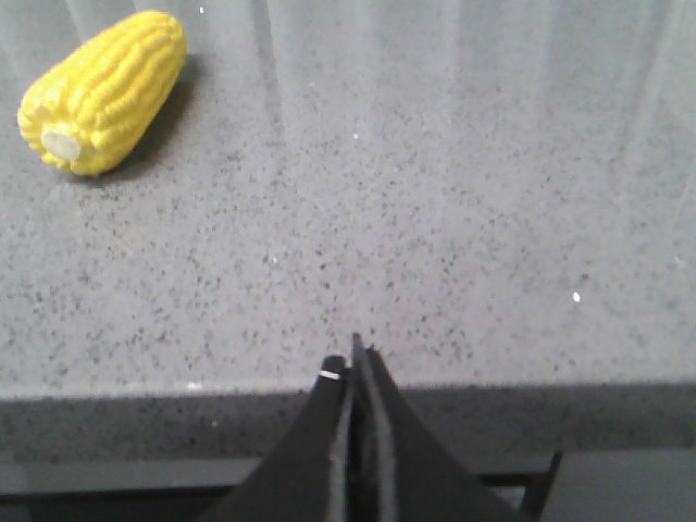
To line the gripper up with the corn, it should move 12.1 centimetres left and 4.2 centimetres up.
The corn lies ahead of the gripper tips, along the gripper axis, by 15.0 centimetres.
